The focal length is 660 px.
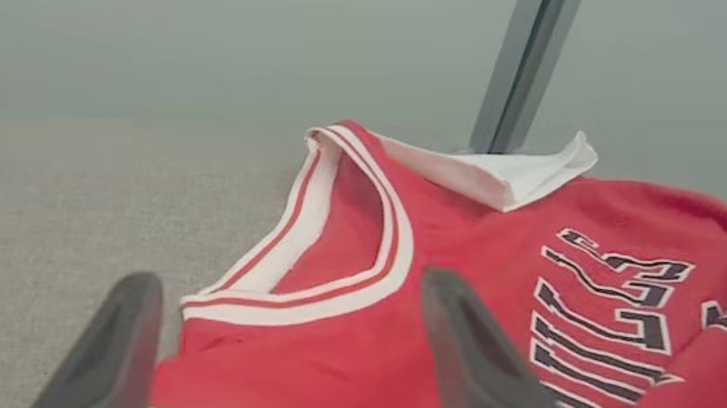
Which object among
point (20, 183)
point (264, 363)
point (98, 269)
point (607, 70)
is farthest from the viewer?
point (607, 70)

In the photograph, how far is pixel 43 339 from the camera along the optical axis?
8.78 inches

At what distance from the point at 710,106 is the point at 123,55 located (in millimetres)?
672

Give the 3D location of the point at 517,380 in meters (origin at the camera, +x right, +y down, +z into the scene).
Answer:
(0.019, 0.022, 0.082)

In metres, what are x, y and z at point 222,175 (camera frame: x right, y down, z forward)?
(-0.077, -0.015, 0.355)

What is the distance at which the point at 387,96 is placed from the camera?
72.2 cm

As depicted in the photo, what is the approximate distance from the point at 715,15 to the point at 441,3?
31.5 cm

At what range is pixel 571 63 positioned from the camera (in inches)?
29.88

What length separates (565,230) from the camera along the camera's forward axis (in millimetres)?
348

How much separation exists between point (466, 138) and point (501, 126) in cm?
4.4

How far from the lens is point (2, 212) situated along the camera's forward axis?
0.284 m

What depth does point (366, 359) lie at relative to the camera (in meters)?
0.235

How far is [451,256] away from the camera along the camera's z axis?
31.0 cm

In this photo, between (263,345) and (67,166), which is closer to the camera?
(263,345)

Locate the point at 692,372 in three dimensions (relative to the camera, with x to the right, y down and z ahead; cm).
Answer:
(12.1, 6.2, 24.7)

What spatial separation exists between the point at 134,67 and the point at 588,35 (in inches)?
19.00

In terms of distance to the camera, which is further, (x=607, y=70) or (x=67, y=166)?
(x=607, y=70)

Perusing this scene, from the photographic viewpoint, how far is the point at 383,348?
24.4 cm

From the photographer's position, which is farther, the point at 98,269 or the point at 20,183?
the point at 20,183

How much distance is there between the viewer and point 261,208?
330mm

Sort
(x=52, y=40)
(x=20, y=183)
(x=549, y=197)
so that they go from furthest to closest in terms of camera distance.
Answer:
1. (x=52, y=40)
2. (x=549, y=197)
3. (x=20, y=183)

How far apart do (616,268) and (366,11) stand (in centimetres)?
42.4

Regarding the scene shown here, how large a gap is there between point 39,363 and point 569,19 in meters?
0.664
